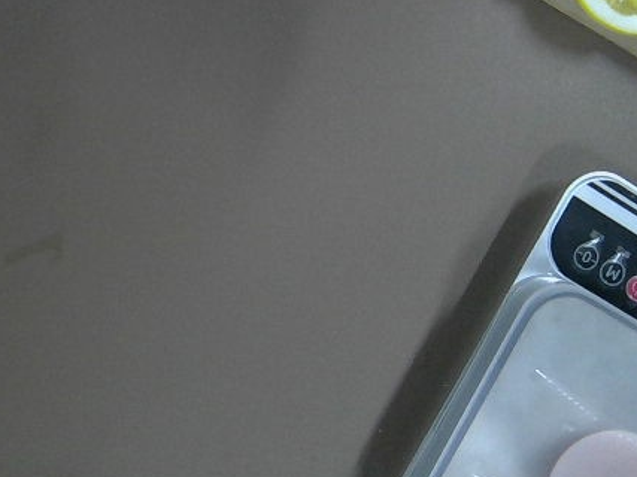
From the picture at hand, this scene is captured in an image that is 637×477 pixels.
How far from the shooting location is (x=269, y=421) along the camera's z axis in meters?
0.318

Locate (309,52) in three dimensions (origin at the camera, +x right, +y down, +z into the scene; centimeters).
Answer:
(-0.4, -8.3, 30.9)

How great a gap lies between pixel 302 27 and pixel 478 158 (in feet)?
0.331

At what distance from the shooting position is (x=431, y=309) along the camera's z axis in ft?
1.075

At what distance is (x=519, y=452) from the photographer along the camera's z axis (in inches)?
11.83

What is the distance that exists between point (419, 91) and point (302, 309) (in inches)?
4.45

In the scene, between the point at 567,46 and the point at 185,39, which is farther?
the point at 567,46

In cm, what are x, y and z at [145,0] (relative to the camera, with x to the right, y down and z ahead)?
(-7.5, -10.4, 29.5)

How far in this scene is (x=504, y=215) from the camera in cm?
33.1

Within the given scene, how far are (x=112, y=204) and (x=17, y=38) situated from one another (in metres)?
0.082

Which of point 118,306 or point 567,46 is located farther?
point 567,46

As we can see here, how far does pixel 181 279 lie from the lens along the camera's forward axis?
306 millimetres

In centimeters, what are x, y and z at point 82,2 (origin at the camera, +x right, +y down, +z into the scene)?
(-10.1, -10.2, 29.1)

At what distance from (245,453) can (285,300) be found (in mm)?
73

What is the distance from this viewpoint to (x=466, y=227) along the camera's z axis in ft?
1.075

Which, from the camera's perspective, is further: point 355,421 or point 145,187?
point 355,421

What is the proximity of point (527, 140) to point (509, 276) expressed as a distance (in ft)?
0.210

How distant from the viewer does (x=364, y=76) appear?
31.4 centimetres

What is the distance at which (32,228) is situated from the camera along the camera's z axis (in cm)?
29.4

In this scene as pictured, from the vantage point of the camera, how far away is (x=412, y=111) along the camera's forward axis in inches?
12.57

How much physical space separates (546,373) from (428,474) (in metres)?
0.066
